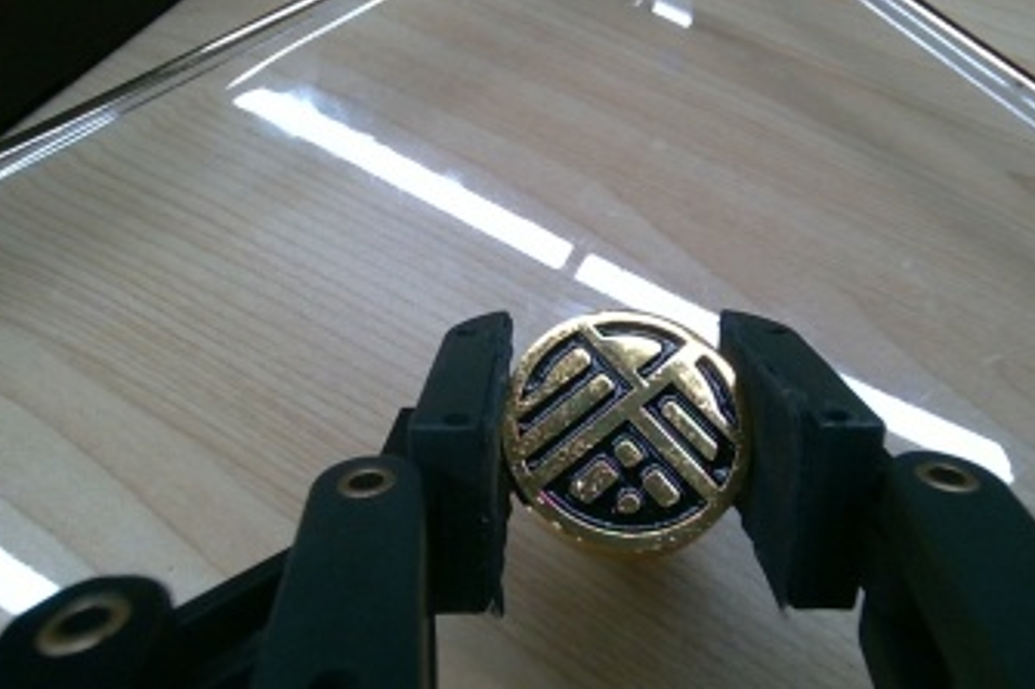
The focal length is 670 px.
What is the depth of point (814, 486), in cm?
7.2
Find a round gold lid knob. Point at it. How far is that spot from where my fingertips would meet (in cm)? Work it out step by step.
Where the fingertips would meet: pixel (610, 369), depth ≈ 11.2 cm
Round gold lid knob: pixel (625, 440), depth ≈ 8.5 cm
Ahead = object depth − fingertip depth = 8.5 − 11.2 = -2.7 cm
Right of the fingertips ≈ 0.0 cm
Down from the fingertips ≈ 0.7 cm
Distance = √(ahead² + right² + down²) = √((-2.7)² + 0.0² + 0.7²) = 2.8 cm
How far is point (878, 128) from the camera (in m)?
0.174
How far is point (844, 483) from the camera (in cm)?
7.2
